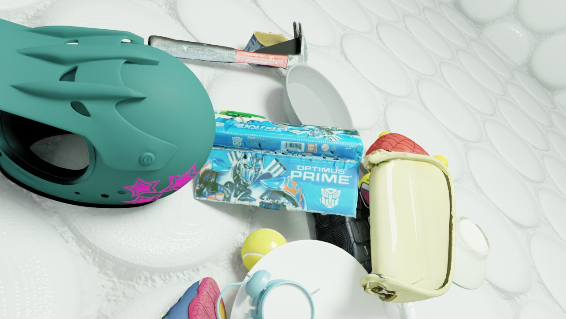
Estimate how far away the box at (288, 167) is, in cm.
61.8
